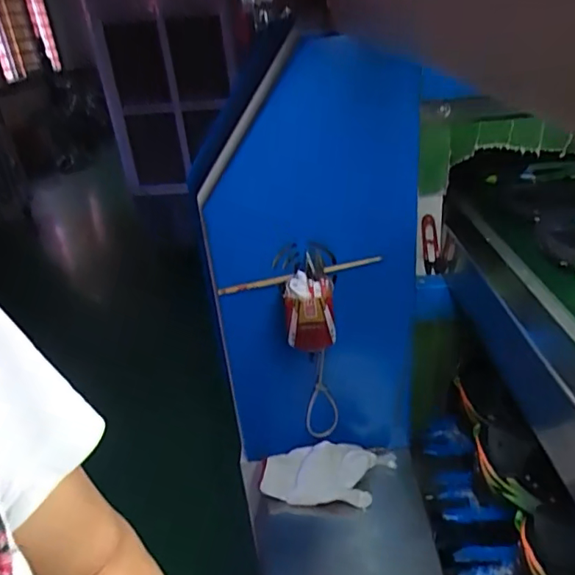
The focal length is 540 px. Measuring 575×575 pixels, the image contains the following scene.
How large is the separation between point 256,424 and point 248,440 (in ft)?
0.112

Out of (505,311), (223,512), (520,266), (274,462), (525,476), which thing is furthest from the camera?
(223,512)

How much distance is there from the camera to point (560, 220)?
0.651 meters

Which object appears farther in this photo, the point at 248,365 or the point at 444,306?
the point at 248,365

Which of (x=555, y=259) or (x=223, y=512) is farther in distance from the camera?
(x=223, y=512)

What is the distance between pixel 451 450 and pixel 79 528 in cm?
72.1

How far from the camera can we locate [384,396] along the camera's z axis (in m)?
0.882

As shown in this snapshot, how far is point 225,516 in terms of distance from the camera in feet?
2.978

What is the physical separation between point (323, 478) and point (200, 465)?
0.272m

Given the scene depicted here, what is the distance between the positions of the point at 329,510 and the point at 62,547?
0.509 m

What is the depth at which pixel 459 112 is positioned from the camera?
674 millimetres

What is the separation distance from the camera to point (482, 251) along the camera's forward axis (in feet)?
2.155

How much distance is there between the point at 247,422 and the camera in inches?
35.11

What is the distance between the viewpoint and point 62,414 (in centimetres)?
28.2

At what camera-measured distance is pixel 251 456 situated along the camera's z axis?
2.952ft

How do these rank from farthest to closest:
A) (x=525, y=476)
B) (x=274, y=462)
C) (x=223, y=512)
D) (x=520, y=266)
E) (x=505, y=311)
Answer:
(x=223, y=512), (x=274, y=462), (x=525, y=476), (x=520, y=266), (x=505, y=311)

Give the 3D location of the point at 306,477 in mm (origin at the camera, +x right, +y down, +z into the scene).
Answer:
(28, 288, 800)

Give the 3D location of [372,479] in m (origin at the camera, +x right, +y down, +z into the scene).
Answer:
(0.131, 0.296, 0.807)

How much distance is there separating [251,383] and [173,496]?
27.6 cm

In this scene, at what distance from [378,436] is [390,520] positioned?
157mm

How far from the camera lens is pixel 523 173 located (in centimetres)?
83.6

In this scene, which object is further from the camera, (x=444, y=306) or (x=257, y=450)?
(x=257, y=450)

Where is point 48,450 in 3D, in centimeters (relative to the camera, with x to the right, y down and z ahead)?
(-12.5, 8.6, 28.4)
